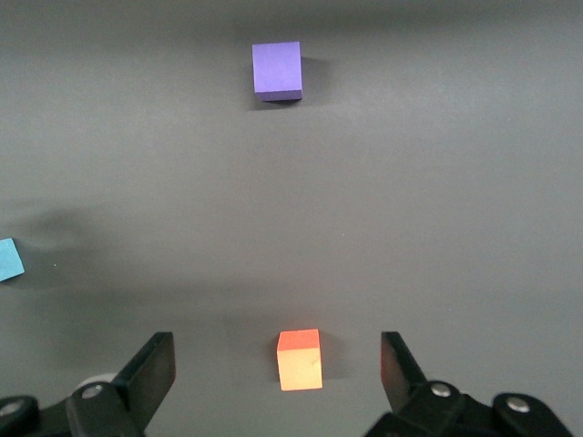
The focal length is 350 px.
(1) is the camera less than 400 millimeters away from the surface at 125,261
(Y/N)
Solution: N
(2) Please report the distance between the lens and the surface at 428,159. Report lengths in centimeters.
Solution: 51.1
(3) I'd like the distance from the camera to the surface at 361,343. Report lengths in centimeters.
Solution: 55.3
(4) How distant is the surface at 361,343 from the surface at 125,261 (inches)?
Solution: 15.6
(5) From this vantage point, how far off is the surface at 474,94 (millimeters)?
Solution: 496
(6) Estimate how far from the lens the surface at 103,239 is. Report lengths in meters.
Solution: 0.555
